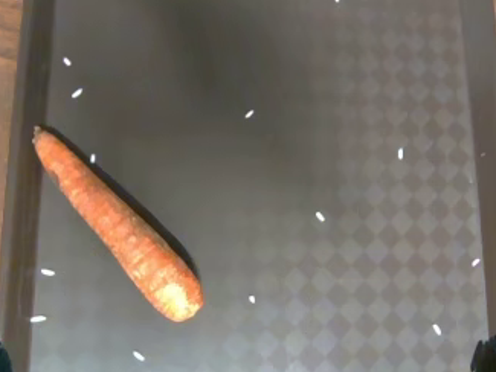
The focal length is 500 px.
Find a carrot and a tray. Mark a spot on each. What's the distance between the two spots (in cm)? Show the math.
Carrot: at (156, 270), depth: about 25.0 cm
Tray: at (258, 61), depth: about 31.0 cm
Offset in the image plane: about 13.2 cm
Depth offset = 31.0 - 25.0 = 6.0 cm
Straight-line distance = sqrt(offset in the image plane^2 + depth offset^2) = sqrt(13.2^2 + 6.0^2) = 14.5 cm
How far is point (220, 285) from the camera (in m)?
0.283
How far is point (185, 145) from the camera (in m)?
0.293
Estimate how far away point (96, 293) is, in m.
0.269
